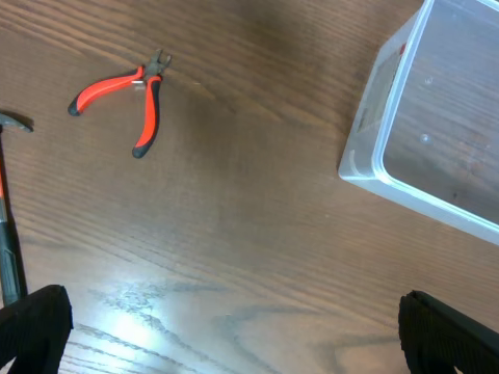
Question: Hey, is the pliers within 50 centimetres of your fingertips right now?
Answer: Yes

